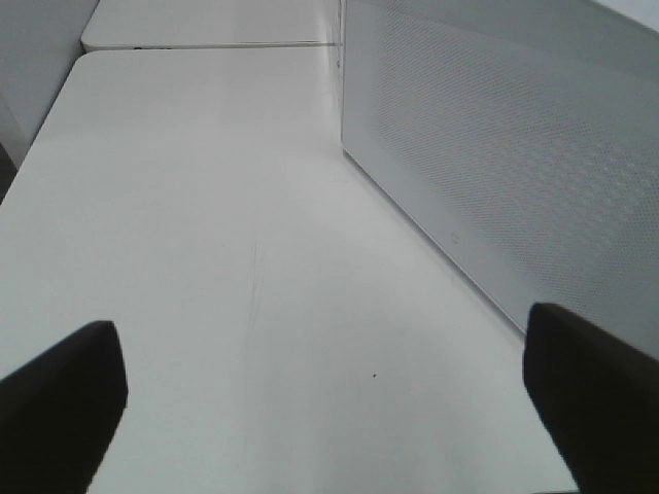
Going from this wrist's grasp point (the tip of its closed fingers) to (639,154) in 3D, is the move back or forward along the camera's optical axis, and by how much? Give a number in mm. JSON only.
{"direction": "forward", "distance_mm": 136}

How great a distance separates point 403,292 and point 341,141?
19.6 cm

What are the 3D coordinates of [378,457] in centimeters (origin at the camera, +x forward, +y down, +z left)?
(33.9, 15.4, -3.4)

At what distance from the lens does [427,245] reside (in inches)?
18.19

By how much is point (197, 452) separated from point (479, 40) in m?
0.326

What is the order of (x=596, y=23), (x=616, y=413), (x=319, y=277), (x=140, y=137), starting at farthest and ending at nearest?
(x=140, y=137) → (x=319, y=277) → (x=596, y=23) → (x=616, y=413)

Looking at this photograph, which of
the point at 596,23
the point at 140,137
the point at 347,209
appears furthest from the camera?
the point at 140,137

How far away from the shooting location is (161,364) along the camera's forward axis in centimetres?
38.7

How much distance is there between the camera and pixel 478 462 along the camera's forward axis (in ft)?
1.102

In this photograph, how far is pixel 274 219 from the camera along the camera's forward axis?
0.486 metres

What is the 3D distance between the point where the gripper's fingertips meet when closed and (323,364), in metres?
0.274

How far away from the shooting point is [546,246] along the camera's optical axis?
0.337 metres

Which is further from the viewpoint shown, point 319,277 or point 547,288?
point 319,277

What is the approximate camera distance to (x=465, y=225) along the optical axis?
0.403 m

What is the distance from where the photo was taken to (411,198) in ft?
1.522

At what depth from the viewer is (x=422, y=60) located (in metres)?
0.380

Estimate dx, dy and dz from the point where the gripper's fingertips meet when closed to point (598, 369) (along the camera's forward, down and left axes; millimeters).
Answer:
(-27, -5, -49)

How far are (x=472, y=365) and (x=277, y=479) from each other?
6.30 inches

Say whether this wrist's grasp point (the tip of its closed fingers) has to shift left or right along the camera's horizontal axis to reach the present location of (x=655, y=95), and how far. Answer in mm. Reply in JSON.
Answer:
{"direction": "right", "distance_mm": 153}

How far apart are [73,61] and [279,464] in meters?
0.606

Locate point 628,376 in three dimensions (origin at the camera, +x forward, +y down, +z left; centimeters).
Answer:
(8.6, 2.5, -5.0)

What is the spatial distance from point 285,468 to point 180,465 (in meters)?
0.069

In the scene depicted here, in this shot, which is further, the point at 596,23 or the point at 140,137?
the point at 140,137

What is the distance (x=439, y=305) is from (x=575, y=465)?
31.7 centimetres

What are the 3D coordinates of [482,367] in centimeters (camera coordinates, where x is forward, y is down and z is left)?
(38.0, 10.7, -11.5)

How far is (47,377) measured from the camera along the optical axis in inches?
3.61

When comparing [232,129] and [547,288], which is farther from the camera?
[232,129]
